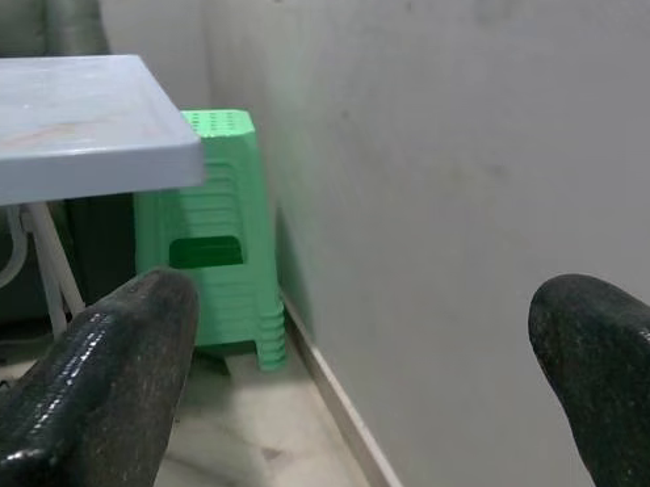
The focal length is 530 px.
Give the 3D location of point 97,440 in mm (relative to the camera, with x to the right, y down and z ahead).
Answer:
(-26, 23, 60)

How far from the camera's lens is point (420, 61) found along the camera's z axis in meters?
0.65

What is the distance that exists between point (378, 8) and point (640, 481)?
0.75 meters

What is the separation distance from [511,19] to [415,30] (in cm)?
17.7

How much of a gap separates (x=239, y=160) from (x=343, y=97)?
11.25 inches

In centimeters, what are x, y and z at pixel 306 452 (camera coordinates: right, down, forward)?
(-3.7, 41.3, 103.0)

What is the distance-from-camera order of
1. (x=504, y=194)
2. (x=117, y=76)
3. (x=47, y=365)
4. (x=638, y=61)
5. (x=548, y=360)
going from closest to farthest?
(x=47, y=365), (x=548, y=360), (x=638, y=61), (x=504, y=194), (x=117, y=76)

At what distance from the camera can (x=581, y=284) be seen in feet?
0.31

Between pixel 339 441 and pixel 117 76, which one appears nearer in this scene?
pixel 117 76

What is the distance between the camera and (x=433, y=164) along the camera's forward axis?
66.2 centimetres

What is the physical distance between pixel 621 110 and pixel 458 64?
0.21 metres

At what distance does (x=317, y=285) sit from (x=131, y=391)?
1097 millimetres

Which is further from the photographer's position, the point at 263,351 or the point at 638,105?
the point at 263,351

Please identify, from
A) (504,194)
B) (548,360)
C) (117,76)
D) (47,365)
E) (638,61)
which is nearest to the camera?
(47,365)

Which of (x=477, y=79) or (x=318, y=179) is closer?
(x=477, y=79)

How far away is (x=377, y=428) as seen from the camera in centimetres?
96.8

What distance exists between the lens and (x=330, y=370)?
1138mm

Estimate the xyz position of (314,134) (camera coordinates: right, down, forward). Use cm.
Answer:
(-2.1, -20.8, 102.6)

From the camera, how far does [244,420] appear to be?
110.1cm

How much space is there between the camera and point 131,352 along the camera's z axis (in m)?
0.07

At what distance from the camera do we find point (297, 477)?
38.52 inches

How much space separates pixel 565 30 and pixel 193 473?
93.2 centimetres

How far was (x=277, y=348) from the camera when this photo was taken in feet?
4.06
